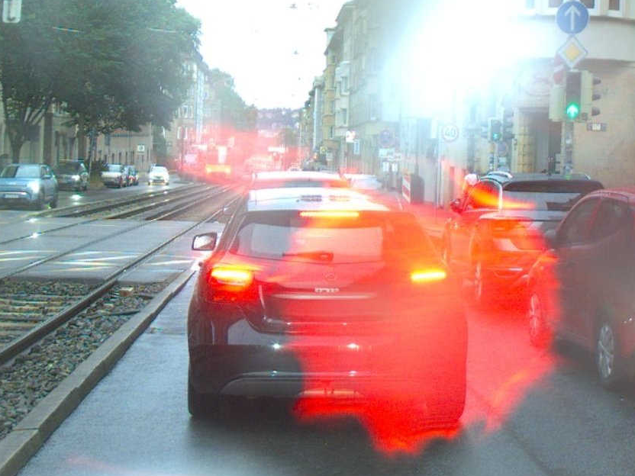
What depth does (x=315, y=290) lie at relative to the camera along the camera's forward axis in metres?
7.39

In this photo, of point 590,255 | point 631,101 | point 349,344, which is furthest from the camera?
point 631,101

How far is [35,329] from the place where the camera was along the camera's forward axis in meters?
12.6

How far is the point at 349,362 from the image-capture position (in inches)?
293

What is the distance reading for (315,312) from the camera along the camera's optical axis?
7398 millimetres

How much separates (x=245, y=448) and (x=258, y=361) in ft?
1.64

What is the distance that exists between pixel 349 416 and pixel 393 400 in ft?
0.97

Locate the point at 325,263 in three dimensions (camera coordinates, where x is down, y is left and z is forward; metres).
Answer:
(0.14, -0.05, 7.40)

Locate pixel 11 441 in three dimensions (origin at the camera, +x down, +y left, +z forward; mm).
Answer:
(1079, 1711, 6952)

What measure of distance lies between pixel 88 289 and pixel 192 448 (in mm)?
9588

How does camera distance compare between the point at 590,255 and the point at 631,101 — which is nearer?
the point at 590,255

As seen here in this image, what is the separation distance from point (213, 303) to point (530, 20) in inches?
1111

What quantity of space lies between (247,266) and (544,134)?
29.1 meters

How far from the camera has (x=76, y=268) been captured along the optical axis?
1791 centimetres

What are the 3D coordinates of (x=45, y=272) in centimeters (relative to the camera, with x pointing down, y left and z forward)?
(47, 386, 1753)

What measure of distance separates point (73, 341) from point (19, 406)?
134 inches

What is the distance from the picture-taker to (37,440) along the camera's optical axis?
6.85 metres

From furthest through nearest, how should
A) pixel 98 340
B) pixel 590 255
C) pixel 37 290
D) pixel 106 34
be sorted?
pixel 106 34, pixel 37 290, pixel 98 340, pixel 590 255

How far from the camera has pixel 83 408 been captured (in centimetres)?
799

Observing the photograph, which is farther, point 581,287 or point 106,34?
point 106,34

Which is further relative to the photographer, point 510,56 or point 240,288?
point 510,56

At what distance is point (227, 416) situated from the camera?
24.8ft

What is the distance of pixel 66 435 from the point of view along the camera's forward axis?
7163 mm
